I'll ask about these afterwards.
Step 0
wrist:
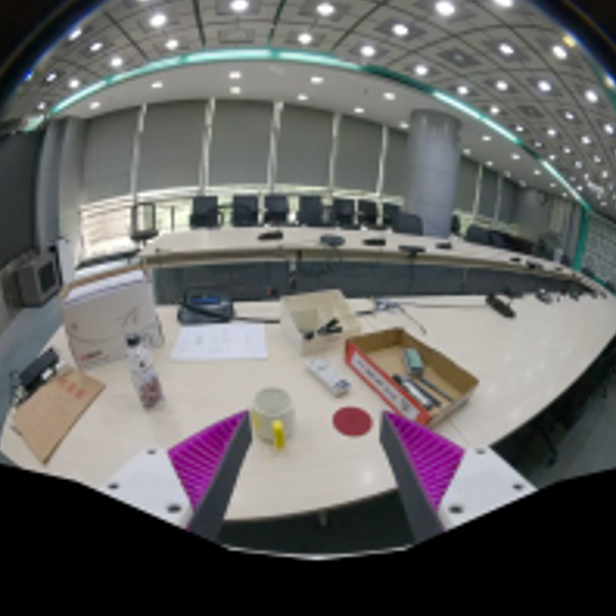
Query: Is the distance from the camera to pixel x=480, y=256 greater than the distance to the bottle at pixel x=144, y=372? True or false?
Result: true
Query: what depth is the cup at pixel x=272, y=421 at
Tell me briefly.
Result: Approximately 479 millimetres.
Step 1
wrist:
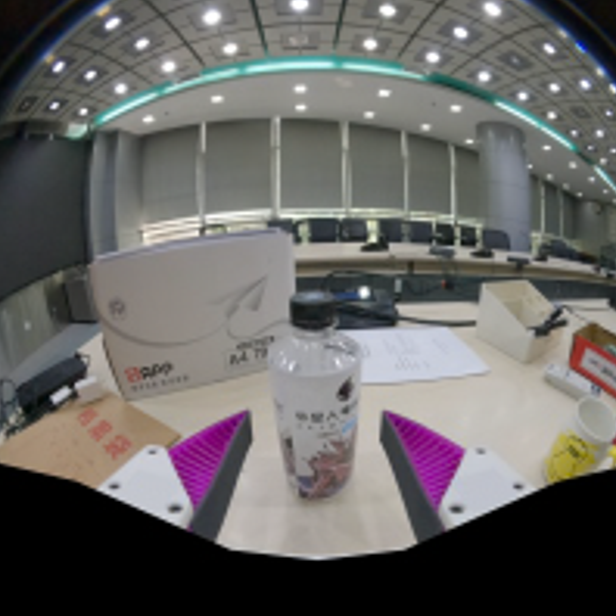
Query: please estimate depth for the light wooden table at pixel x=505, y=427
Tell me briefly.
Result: Around 258 millimetres.
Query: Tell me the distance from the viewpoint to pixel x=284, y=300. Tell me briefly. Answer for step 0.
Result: 871 millimetres, roughly.
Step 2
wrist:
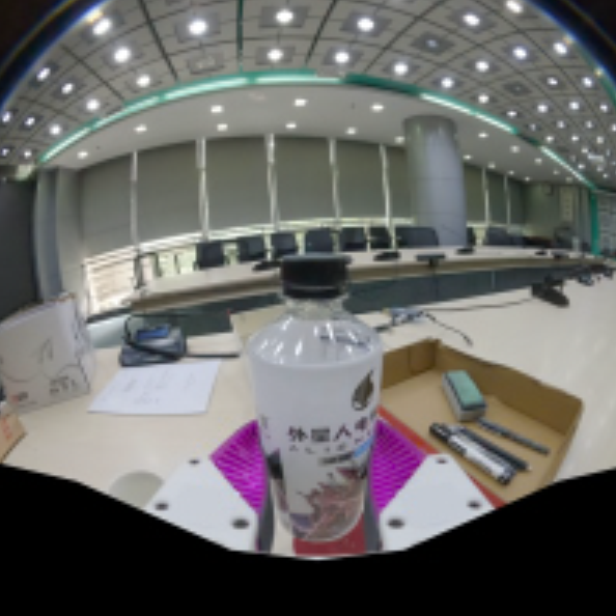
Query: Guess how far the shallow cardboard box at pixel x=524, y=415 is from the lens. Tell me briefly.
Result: I'd estimate 297 millimetres.
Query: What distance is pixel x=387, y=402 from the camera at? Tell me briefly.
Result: The depth is 415 millimetres.
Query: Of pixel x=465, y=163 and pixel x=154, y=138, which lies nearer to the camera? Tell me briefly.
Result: That would be pixel x=154, y=138.
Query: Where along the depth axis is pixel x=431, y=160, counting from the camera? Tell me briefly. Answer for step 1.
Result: 5066 millimetres or so.
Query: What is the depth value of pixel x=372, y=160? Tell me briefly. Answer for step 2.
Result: 5611 millimetres from the camera.
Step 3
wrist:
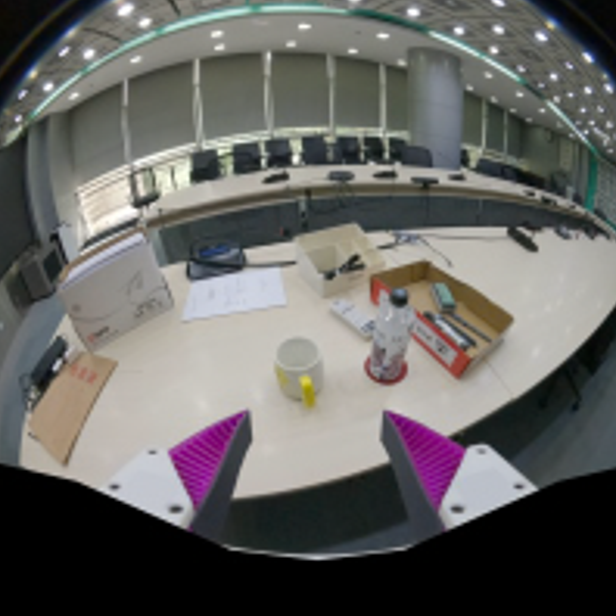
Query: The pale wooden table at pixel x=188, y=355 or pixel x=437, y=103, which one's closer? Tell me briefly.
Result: The pale wooden table at pixel x=188, y=355 is nearer.
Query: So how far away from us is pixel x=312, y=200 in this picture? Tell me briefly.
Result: Depth: 1972 millimetres.
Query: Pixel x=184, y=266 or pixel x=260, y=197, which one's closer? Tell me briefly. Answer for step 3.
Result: Pretty sure it's pixel x=184, y=266.
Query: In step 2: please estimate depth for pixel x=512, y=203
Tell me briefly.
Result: It's 7427 millimetres away.
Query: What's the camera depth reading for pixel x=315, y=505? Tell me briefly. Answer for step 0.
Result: Looks like 380 millimetres.
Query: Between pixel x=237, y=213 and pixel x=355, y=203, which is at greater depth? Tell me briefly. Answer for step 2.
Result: Pixel x=355, y=203 is further away.
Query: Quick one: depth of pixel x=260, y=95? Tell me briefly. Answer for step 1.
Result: Pixel x=260, y=95 sits about 3033 millimetres away.
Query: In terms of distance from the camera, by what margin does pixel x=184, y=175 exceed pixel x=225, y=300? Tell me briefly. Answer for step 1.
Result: 3856 millimetres.
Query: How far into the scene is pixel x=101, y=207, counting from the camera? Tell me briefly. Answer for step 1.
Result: Close to 3026 millimetres.
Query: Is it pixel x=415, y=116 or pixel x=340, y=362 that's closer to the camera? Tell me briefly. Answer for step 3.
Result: Should be pixel x=340, y=362.
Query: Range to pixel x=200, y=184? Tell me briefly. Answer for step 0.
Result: Close to 4552 millimetres.
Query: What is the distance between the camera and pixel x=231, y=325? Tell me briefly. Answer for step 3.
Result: It's roughly 667 millimetres from the lens.
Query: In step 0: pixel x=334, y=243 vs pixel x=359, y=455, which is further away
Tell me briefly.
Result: Farther: pixel x=334, y=243
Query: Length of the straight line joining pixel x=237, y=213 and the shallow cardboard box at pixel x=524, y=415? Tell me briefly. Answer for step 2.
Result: Best guess: 5305 millimetres.
